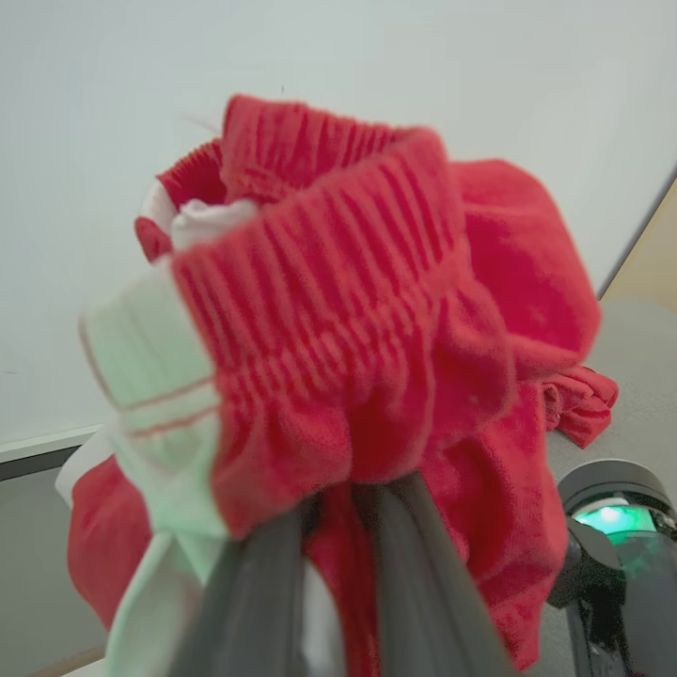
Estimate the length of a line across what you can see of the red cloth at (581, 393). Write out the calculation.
Actual span ~ 7.6 cm
Edge pixels: (562, 431), (593, 371)
Span in the image = sqrt((593 - 562)**2 + (431 - 371)**2) = 68 px
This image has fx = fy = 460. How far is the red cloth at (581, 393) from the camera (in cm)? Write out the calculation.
Depth = focal length * actual span / span in the image = 460 * 7.6 / 68 = 51.4 cm
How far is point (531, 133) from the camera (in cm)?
90.9
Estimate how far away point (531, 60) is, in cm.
79.8
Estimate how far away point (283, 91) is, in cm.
59.0
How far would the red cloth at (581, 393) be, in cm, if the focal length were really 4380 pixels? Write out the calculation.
Depth = focal length * actual span / span in the image = 4380 * 7.6 / 68 = 489.5 cm
